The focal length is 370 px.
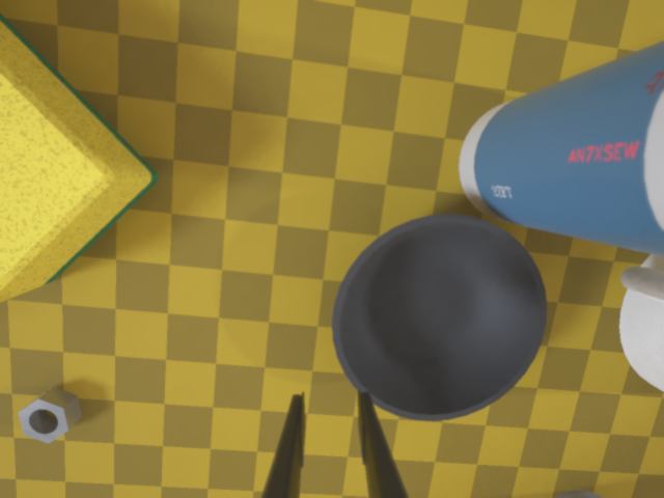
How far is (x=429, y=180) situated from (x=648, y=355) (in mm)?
130

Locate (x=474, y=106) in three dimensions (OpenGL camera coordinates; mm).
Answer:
(62, 62, -158)

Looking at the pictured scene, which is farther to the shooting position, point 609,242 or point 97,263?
point 97,263

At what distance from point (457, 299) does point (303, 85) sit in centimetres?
11.6

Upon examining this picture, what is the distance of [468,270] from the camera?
0.544ft

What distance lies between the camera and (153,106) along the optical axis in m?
0.150

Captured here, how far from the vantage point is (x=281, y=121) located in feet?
0.506

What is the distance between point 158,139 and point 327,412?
14.7 cm

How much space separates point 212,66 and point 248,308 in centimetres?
10.4

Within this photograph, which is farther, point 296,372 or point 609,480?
point 609,480

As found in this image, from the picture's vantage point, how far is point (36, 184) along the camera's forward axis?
0.116 metres

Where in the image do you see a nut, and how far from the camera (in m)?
(46, 423), 0.168 m

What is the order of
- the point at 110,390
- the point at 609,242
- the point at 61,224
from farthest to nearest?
the point at 110,390 > the point at 61,224 > the point at 609,242

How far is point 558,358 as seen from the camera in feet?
0.601

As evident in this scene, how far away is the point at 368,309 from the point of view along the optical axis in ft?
0.546

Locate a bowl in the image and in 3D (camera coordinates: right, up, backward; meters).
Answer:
(439,316), at (0.050, -0.032, -0.171)

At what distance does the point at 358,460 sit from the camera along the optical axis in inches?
7.37

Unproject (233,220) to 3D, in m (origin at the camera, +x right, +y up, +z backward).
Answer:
(-0.043, 0.013, -0.161)

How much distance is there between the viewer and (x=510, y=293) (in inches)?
6.23
